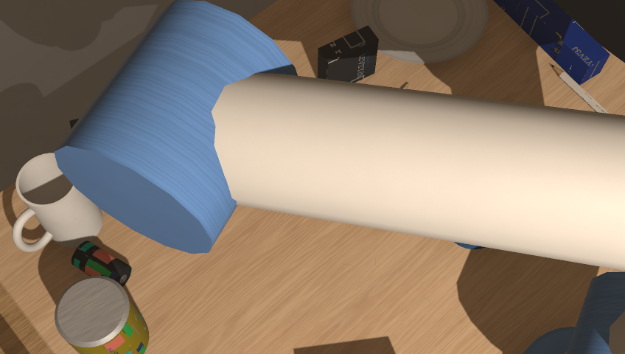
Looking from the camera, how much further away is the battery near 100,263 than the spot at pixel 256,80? 0.41 m
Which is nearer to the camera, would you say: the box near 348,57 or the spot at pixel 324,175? the spot at pixel 324,175
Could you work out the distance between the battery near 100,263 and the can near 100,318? 0.12 m
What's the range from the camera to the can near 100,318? 0.74 m
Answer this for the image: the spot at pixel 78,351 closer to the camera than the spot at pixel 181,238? nope
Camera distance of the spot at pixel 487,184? 0.39 m
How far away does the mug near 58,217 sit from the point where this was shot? 0.82 m
